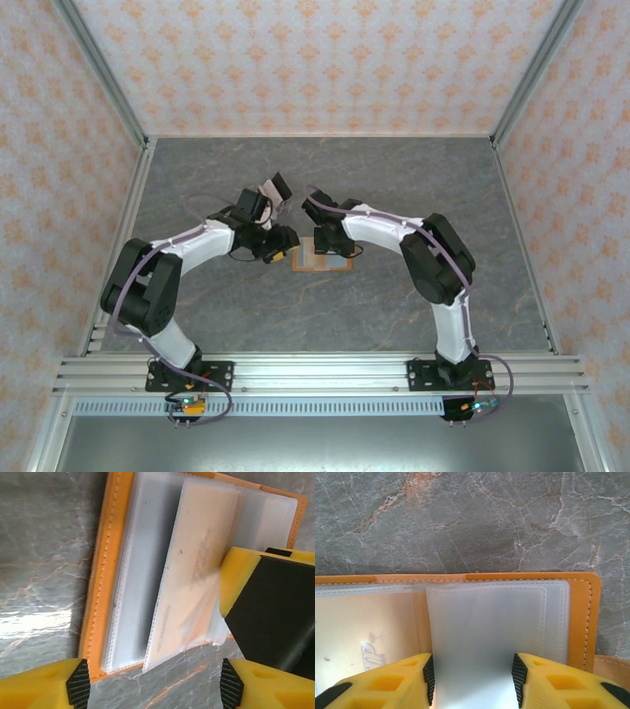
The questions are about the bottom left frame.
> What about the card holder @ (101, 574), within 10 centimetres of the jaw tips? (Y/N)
Y
